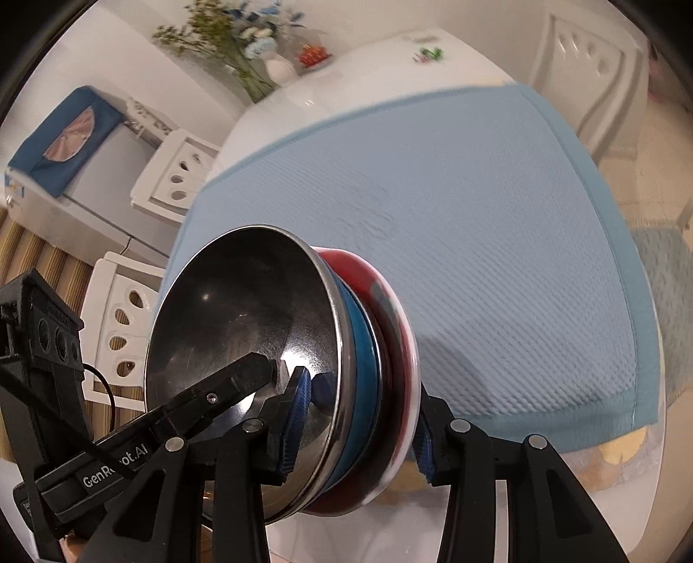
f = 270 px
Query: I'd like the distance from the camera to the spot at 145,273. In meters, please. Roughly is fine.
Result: 0.55 m
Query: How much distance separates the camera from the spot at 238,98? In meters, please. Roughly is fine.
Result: 0.73 m
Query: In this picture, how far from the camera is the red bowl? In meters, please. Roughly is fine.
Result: 0.10 m
